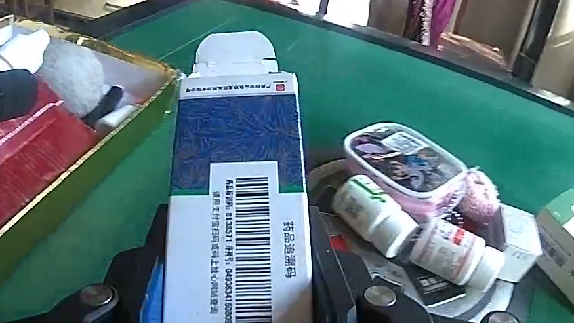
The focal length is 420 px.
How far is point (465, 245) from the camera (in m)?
0.232
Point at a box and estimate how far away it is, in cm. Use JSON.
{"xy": [237, 268], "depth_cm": 8.8}
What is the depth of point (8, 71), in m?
0.145
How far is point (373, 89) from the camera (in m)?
0.491
